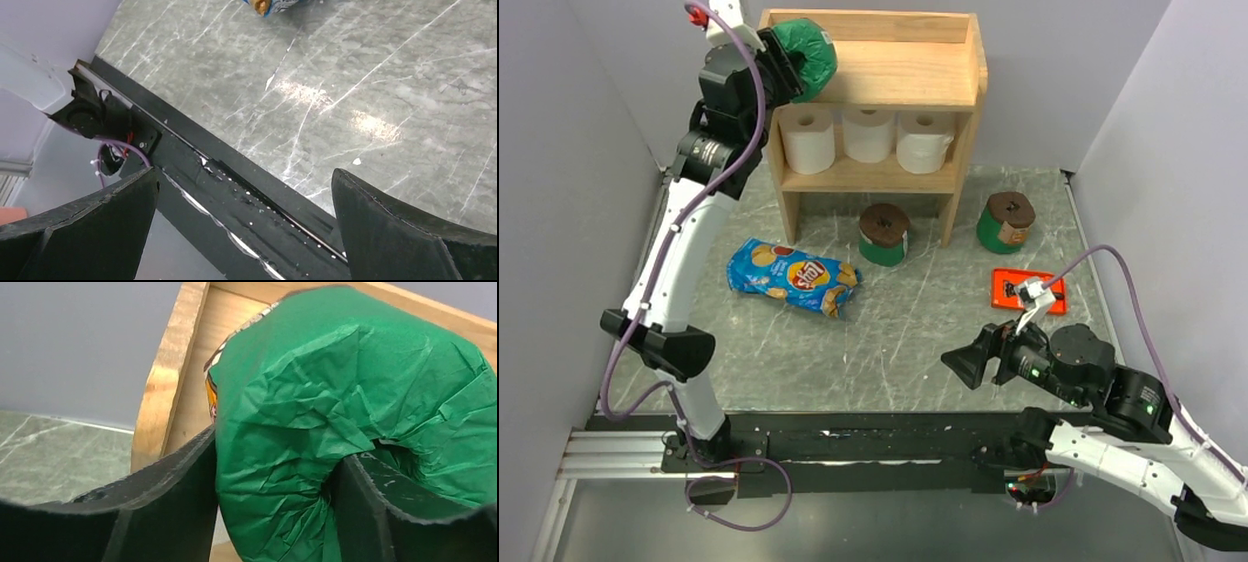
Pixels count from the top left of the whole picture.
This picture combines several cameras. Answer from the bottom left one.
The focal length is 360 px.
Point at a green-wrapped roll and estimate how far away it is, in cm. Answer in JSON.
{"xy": [367, 416], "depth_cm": 10.7}
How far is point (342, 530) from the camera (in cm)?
11.0
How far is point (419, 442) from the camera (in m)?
0.115
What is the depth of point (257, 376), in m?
0.101
